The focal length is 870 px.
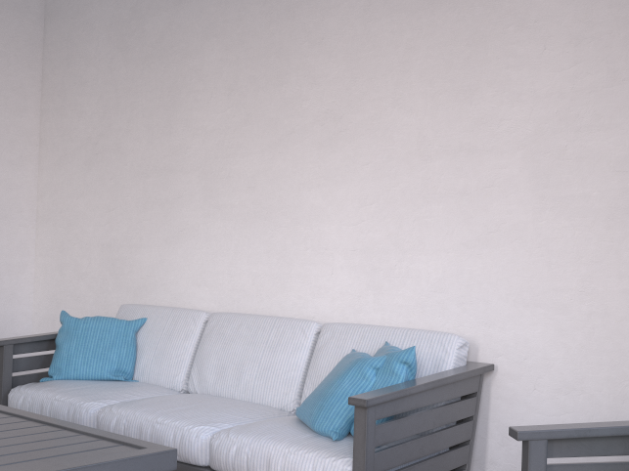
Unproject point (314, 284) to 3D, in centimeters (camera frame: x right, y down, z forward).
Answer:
(0, 22, 387)

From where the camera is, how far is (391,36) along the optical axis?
12.0 feet

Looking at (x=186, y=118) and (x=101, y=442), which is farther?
(x=186, y=118)

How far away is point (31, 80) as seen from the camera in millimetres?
5273

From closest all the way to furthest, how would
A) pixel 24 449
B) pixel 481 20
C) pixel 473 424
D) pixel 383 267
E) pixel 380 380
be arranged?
1. pixel 24 449
2. pixel 380 380
3. pixel 473 424
4. pixel 481 20
5. pixel 383 267

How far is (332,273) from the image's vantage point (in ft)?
12.5

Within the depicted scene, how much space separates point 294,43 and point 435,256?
4.09ft

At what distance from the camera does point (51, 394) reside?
12.3ft

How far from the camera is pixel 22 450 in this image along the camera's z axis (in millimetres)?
2322

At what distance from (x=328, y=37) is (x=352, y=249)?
3.15 ft

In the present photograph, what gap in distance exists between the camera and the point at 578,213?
3.11 meters

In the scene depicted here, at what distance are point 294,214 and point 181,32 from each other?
1.26 metres

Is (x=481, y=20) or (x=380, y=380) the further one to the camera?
(x=481, y=20)

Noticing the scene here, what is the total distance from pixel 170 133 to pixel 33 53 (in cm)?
135

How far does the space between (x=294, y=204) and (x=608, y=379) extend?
1592mm

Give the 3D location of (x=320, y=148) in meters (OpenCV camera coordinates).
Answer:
(0.03, -0.39, 3.88)

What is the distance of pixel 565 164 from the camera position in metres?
3.15

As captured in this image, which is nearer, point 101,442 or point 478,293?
point 101,442

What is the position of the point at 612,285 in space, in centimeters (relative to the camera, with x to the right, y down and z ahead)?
(103, 17, 302)

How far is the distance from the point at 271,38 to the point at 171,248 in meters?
1.20

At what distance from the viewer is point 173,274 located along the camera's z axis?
14.7 ft

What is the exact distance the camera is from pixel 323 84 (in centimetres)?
389

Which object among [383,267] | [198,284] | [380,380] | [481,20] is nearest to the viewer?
[380,380]
